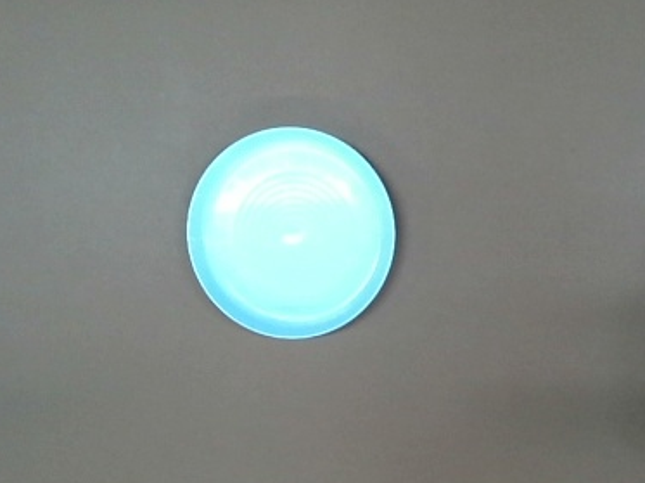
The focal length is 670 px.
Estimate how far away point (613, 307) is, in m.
0.607
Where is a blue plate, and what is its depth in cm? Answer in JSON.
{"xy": [293, 232], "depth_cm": 60.2}
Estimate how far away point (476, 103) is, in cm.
59.0
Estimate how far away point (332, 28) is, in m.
0.586
